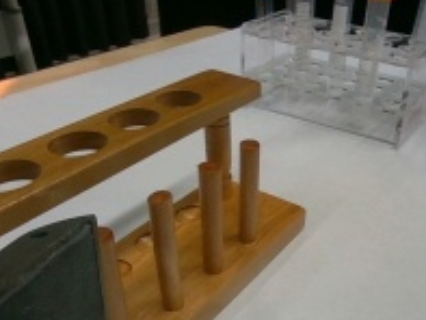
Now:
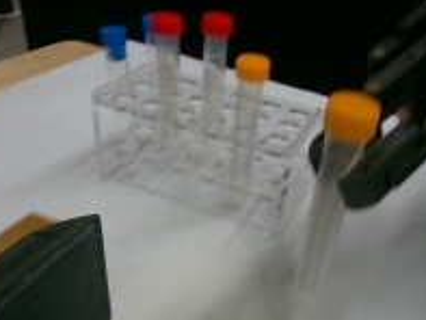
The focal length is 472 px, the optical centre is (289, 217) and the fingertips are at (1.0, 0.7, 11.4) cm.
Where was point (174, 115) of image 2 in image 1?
[309, 42]
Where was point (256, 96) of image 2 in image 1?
[383, 11]
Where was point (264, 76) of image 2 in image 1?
out of view
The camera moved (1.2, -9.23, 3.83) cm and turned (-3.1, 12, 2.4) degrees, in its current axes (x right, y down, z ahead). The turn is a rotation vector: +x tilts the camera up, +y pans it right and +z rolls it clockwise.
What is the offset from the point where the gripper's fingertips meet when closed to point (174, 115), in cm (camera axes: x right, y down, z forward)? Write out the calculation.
Match in image 1: (309, 42)
Lens distortion: small
With the camera's turn undone = (309, 42) rotated by (3.1, -12, -2.4) degrees = (200, 11)
Shift in y = 11 - 115 = -104 px
Pixels from centre = 11 - 217 = -206 px
Depth = (focal length · move down - pixels from centre · move ahead) / shift = (472 · (-9.23) - (-206) · 3.83) / (-104) = (-4356.56 - (-788.98)) / (-104) = -3567.58 / (-104) = 34.3 cm
Right of the camera = (x - centre x) · depth / focal length = (174 - 289) · 34.3 / 472 = -8.4 cm
Down from the camera = (y - centre y) · depth / focal length = (115 - 217) · 34.3 / 472 = -7.4 cm
From the fingertips = (right, down, depth) - fingertips = (-8.4, -7.4, 34.3) - (1.0, 0.7, 11.4) = (-9.4, -8.1, 22.9) cm
Between the fingers? no
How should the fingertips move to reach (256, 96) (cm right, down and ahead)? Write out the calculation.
Match in image 1: (383, 11)
Lens distortion: small
With the camera's turn undone = (383, 11) rotated by (3.1, -12, -2.4) degrees = (275, -18)
Shift in y = -18 - 96 = -114 px
Pixels from centre = -18 - 217 = -235 px
Depth = (focal length · move down - pixels from centre · move ahead) / shift = (472 · (-9.23) - (-235) · 3.83) / (-114) = (-4356.56 - (-900.05)) / (-114) = -3456.51 / (-114) = 30.3 cm
Right of the camera = (x - centre x) · depth / focal length = (256 - 289) · 30.3 / 472 = -2.1 cm
Down from the camera = (y - centre y) · depth / focal length = (96 - 217) · 30.3 / 472 = -7.8 cm
From the fingertips = (right, down, depth) - fingertips = (-2.1, -7.8, 30.3) - (1.0, 0.7, 11.4) = (-3.1, -8.5, 18.9) cm
Between the fingers? no
